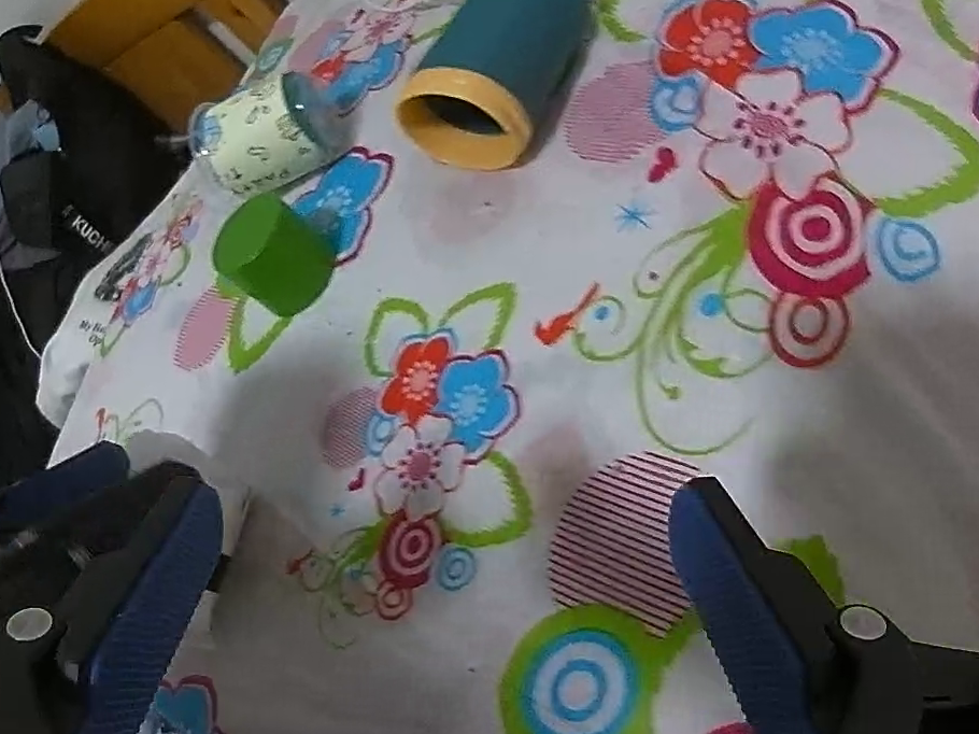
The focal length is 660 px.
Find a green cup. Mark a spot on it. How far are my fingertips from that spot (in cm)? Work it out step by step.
Where the fingertips would meet: at (448, 493), depth ≈ 12.9 cm
Green cup: at (272, 251), depth ≈ 32.2 cm
Ahead = object depth - fingertip depth = 32.2 - 12.9 = 19.3 cm
Right of the fingertips ≈ -8.6 cm
Down from the fingertips ≈ -6.6 cm
Distance = √(ahead² + right² + down²) = √(19.3² + (-8.6)² + (-6.6)²) = 22.1 cm
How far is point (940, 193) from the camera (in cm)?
18.5
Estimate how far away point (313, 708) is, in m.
0.223
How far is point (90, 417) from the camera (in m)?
0.427
